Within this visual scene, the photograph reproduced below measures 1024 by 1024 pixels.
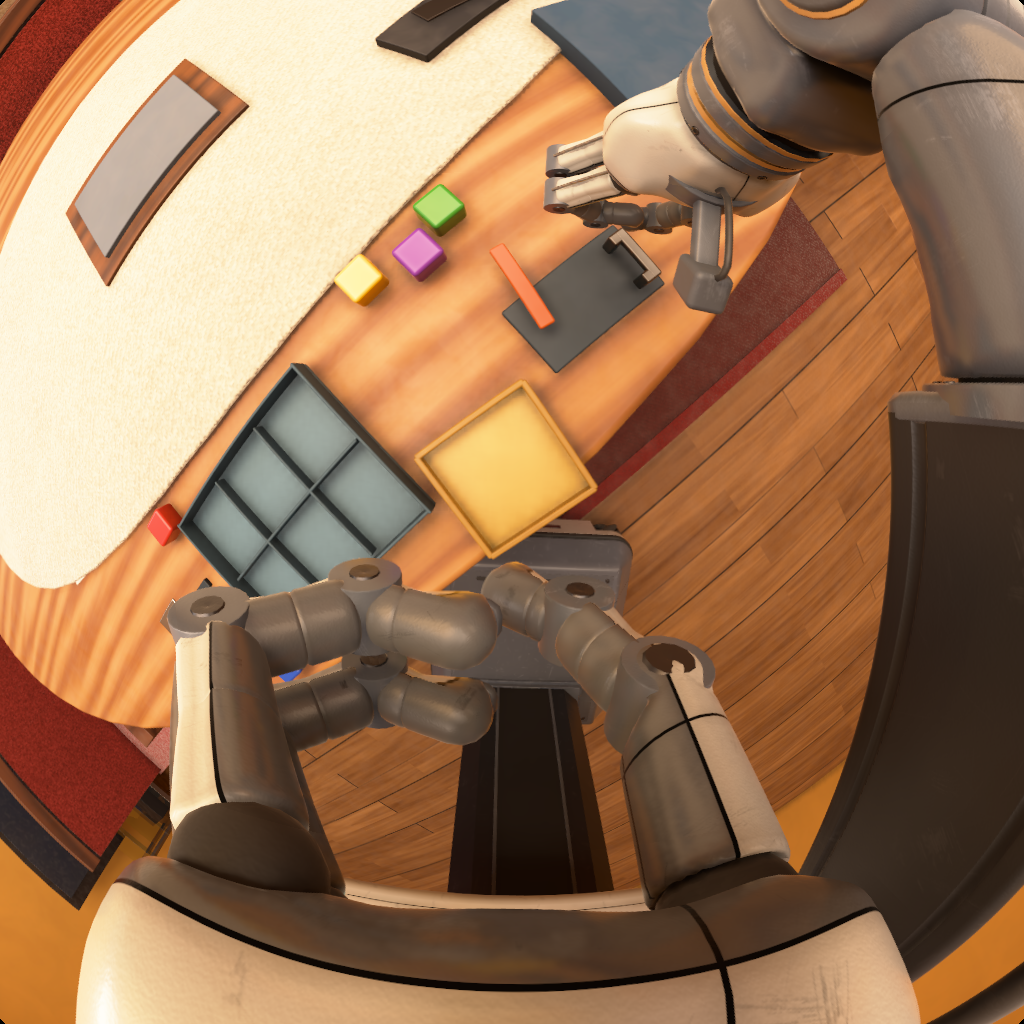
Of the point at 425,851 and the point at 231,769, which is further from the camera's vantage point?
the point at 425,851

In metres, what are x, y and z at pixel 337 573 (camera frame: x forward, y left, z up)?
(0.087, 0.037, -0.013)

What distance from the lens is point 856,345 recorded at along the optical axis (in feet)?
3.336

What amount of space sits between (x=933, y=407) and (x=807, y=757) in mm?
2352

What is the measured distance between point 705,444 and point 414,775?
61.99 inches

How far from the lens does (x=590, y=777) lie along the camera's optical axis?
763 mm

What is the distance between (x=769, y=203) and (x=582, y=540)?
867mm

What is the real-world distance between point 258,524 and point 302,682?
0.359m

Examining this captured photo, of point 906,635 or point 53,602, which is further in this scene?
point 53,602

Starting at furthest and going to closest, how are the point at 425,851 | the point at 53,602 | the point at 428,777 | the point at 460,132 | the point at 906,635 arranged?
the point at 425,851
the point at 428,777
the point at 53,602
the point at 460,132
the point at 906,635

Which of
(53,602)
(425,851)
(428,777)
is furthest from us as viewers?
(425,851)

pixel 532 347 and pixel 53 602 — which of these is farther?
pixel 53 602

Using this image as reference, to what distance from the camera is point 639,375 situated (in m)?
0.358

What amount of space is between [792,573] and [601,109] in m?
1.409

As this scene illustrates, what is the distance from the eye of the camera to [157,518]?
36.2cm

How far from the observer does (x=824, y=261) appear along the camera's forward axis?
925 millimetres

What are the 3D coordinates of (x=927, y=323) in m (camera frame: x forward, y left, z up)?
(0.972, -1.544, 0.700)

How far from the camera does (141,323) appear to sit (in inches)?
12.55

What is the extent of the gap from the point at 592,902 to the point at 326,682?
17.16 inches

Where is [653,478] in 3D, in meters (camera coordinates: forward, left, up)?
(1.141, -0.386, 0.091)

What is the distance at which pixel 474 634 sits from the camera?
7.8 centimetres

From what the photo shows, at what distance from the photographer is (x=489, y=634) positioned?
80mm

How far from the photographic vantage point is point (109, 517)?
0.381m
